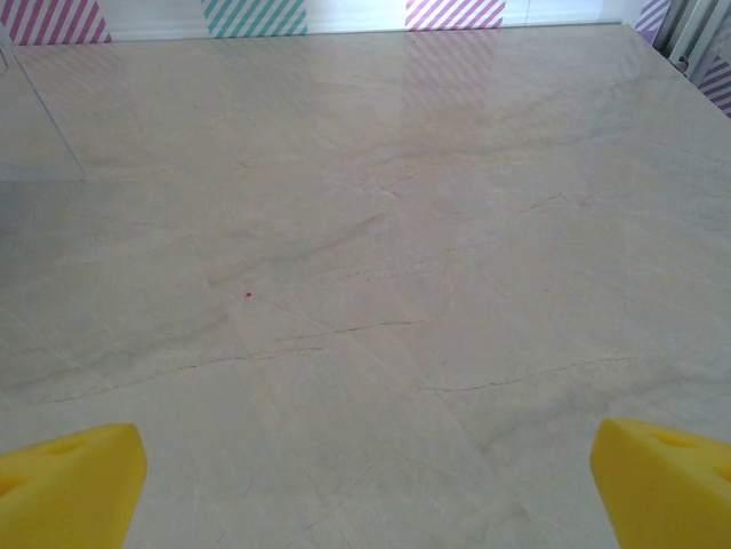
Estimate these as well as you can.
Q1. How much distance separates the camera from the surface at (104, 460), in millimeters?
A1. 81 millimeters, roughly.

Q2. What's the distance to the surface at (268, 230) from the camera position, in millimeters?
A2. 237 millimeters.

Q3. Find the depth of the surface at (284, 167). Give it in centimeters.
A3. Close to 27.2 centimeters.

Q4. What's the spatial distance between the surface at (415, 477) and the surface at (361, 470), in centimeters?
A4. Around 1.9 centimeters.

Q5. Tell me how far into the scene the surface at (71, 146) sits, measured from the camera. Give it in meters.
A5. 0.292 meters.

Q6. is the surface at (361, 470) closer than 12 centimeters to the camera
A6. No.

